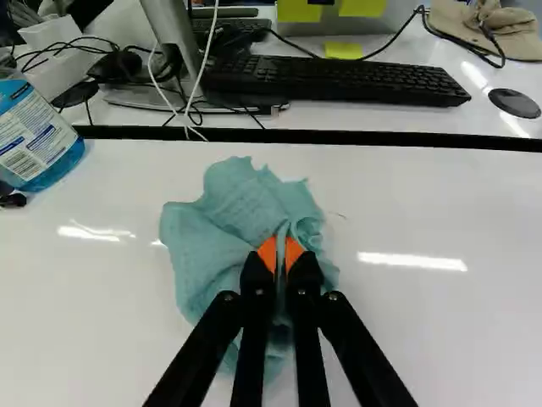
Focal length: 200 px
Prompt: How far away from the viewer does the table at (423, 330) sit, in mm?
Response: 178 millimeters, roughly.

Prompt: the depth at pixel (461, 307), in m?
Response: Roughly 0.187 meters from the viewpoint.

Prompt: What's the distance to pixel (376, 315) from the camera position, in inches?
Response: Close to 7.3 inches.

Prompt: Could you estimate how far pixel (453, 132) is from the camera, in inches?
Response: Somewhere near 12.2 inches.

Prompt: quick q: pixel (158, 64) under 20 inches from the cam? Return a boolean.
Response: true

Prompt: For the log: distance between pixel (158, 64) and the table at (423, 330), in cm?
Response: About 46.8 centimeters apart.

